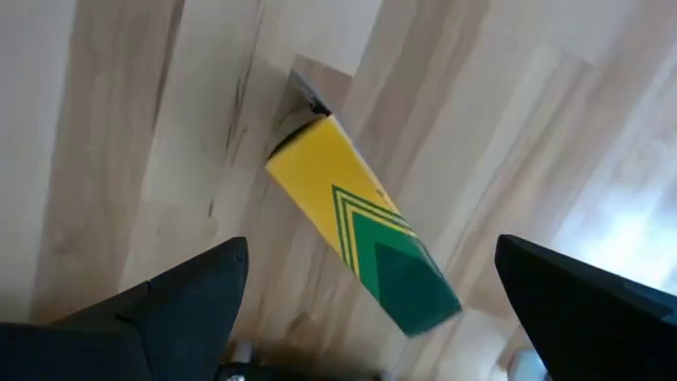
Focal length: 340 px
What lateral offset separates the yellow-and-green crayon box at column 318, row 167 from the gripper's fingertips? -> Left 19 mm
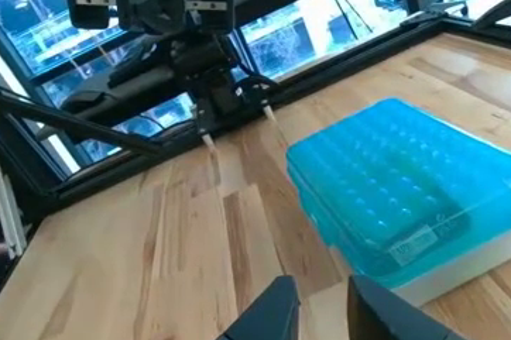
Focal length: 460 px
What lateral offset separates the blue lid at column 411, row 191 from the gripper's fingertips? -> Right 75 mm
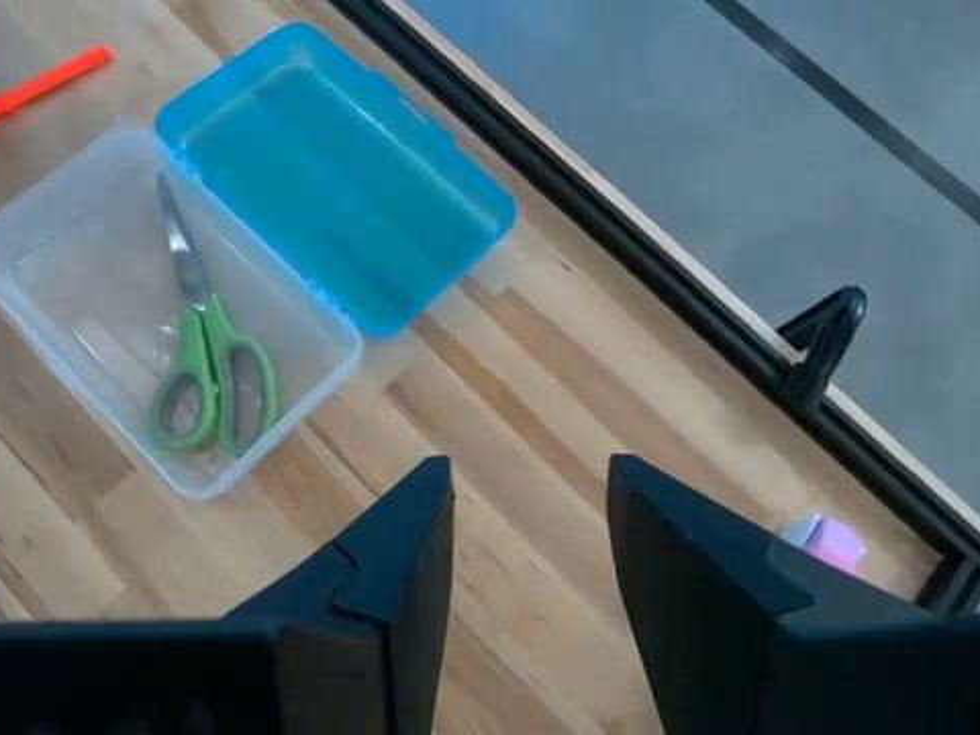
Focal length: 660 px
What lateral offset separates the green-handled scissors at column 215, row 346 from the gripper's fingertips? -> Left 168 mm
